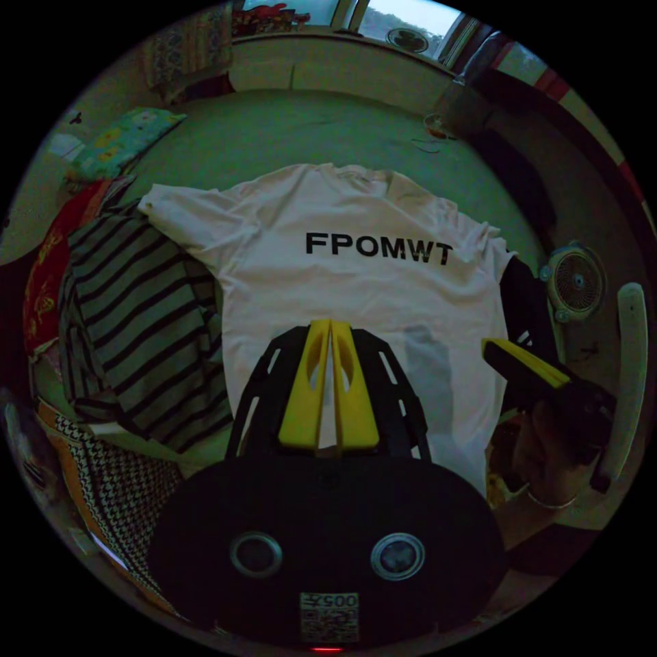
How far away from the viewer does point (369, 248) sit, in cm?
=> Looks like 49.9 centimeters.
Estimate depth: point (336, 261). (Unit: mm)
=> I'd say 479 millimeters.
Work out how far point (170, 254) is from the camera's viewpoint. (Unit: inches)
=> Roughly 11.4 inches from the viewpoint.
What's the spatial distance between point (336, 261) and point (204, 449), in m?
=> Around 0.609 meters, point to point.
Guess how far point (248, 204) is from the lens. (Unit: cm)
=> The depth is 42.2 centimeters.
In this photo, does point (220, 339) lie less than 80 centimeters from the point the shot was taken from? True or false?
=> true
